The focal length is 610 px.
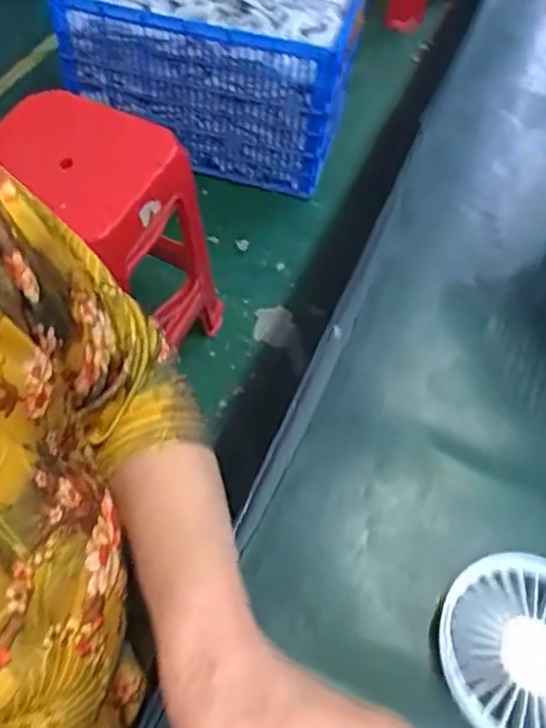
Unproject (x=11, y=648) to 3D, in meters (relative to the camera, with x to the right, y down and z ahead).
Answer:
(-0.090, 0.098, 0.213)

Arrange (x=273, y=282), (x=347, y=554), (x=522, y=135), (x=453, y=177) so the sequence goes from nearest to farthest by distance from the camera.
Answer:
(x=347, y=554) → (x=453, y=177) → (x=522, y=135) → (x=273, y=282)

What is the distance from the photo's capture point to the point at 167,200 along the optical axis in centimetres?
86.8

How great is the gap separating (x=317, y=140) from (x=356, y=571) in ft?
3.740

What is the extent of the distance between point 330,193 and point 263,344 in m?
0.517

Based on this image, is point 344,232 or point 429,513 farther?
point 344,232

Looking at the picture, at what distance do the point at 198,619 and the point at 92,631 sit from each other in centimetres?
4.5

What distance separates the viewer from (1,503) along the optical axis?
0.215 meters

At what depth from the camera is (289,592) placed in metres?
0.341

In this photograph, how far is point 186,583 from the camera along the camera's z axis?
0.833ft

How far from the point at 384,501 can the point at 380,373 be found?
9.6 cm

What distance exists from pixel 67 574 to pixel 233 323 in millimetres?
1079

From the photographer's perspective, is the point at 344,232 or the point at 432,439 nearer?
the point at 432,439

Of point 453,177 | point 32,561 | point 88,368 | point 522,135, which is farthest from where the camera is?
point 522,135

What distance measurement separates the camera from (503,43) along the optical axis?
0.667 meters

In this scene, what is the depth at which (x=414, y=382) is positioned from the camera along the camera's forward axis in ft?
1.392

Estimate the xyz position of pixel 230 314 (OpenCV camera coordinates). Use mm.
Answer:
(-92, -106, 1303)

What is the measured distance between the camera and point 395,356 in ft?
1.450

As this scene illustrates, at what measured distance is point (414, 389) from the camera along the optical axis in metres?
0.419

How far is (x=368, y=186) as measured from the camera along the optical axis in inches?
58.79

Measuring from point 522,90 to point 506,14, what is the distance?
6.10 inches

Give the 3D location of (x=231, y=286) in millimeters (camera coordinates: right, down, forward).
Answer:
(-92, -171, 1339)

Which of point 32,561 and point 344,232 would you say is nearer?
point 32,561
